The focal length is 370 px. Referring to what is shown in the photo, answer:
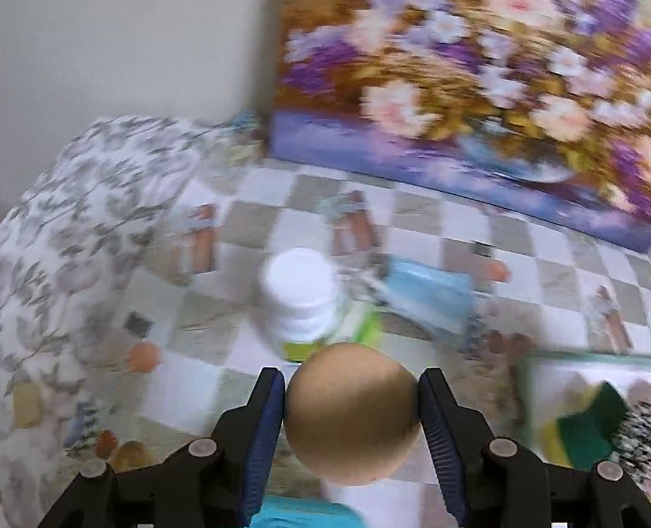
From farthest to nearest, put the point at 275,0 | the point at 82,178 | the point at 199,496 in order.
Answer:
the point at 82,178
the point at 275,0
the point at 199,496

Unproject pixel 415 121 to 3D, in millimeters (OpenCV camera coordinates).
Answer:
(106, -173, 419)

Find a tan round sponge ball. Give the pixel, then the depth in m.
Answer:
[353, 416], 0.111 m

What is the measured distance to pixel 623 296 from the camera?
378 millimetres

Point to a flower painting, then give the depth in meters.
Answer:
(496,54), 0.343 meters

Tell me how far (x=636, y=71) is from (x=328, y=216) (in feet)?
1.44

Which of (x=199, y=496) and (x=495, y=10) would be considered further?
(x=495, y=10)

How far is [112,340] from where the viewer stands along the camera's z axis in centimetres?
30.2

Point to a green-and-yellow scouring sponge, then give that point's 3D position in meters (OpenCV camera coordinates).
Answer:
[587,422], at (0.236, 0.142, 0.254)

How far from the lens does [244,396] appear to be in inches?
11.89

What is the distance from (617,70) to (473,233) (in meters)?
0.29

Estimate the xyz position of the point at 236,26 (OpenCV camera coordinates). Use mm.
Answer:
(-130, -337, 440)

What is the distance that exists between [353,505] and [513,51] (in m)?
0.48

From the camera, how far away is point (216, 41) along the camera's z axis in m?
0.46

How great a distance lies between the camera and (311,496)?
25.3cm

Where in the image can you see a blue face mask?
(429, 291)

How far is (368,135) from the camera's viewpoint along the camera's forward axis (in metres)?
0.44

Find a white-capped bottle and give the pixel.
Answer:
(298, 300)

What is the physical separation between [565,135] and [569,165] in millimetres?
44

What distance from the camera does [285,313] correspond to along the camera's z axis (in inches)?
9.87

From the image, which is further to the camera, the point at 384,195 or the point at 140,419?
the point at 384,195

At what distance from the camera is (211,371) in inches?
12.29
